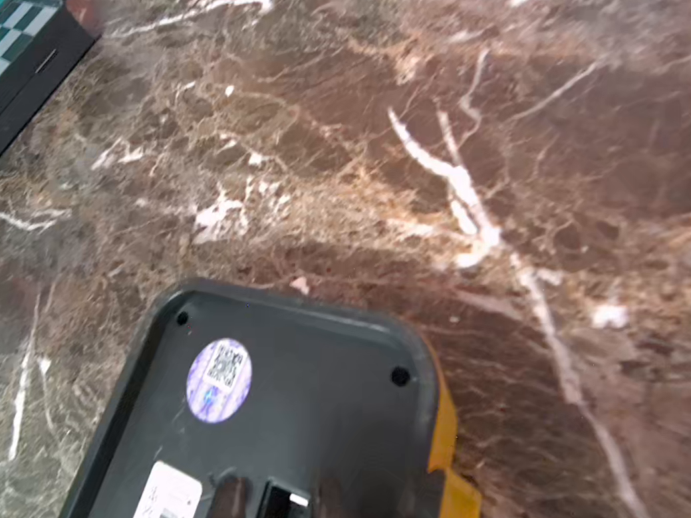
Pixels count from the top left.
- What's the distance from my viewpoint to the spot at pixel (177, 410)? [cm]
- 13.3 centimeters
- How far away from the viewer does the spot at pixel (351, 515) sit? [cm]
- 10.8 centimeters
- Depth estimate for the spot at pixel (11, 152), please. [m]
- 0.316 meters
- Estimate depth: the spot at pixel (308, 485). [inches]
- 4.5 inches
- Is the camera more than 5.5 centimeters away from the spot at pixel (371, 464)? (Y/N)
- Y
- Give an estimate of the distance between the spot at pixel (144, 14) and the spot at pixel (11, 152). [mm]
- 150 millimeters
